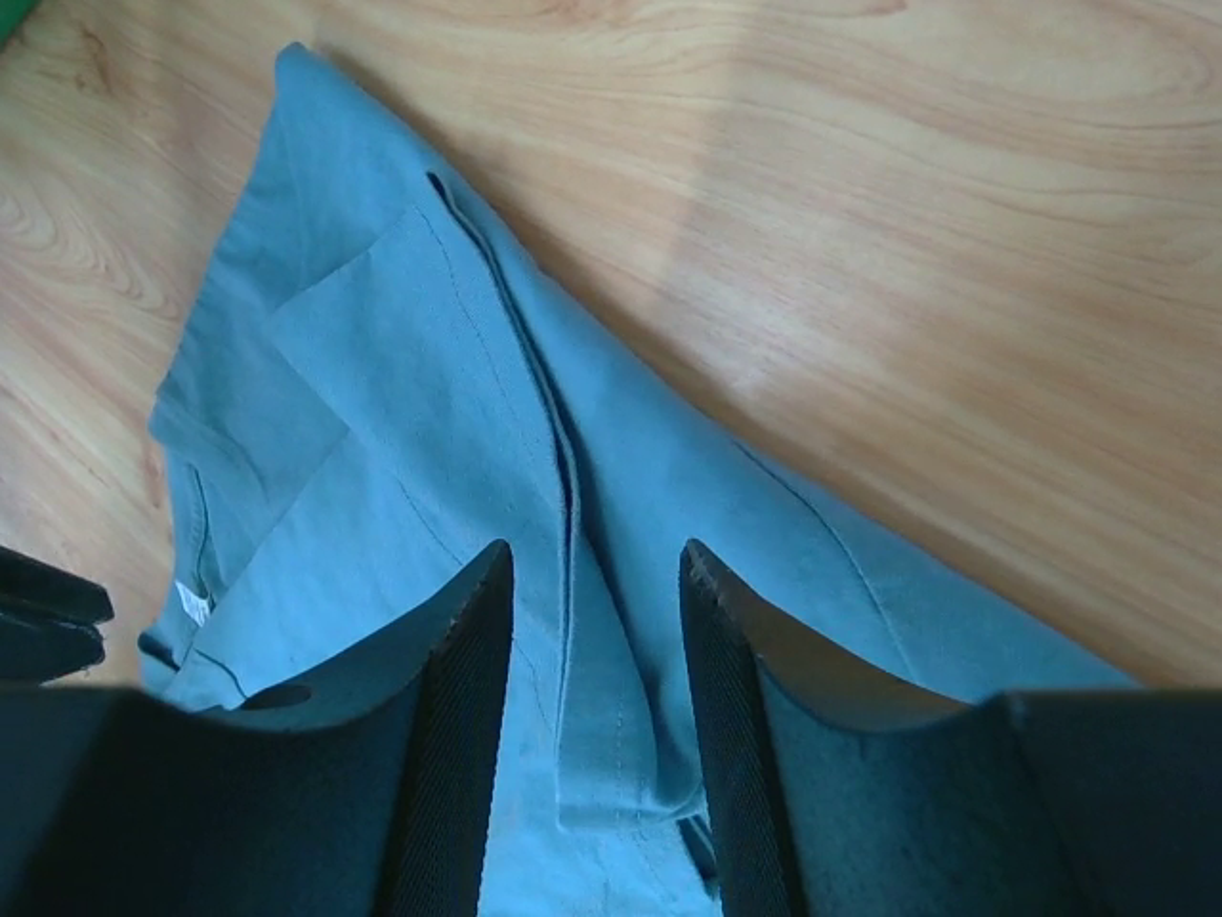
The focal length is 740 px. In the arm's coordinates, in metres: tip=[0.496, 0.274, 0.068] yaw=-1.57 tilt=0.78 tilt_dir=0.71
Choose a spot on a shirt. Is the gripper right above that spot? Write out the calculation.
Shirt: pixel (575, 497)
Going straight down, the gripper lands at: (669, 508)
Gap right in the picture ≈ -0.025 m
Gap up in the picture ≈ -0.001 m
Picture right, in the arm's axes = (cos(yaw), sin(yaw)) = (cos(-1.57), sin(-1.57)) = (0.001, -1.000)
Picture up, in the arm's axes = (-sin(yaw), cos(yaw)) = (1.000, 0.001)
Move = gap right × picture right + gap up × picture up = -0.025 × (0.001, -1.000) + (-0.001) × (1.000, 0.001) = (-0.001, 0.025) m
New position = tip + move = (0.496, 0.274) + (-0.001, 0.025) = (0.495, 0.299) m
Length of the move = √((-0.001)² + 0.025²) = 0.025 m
Lined up (within 0.02 m)? 0.025 ≥ 0.02, so no
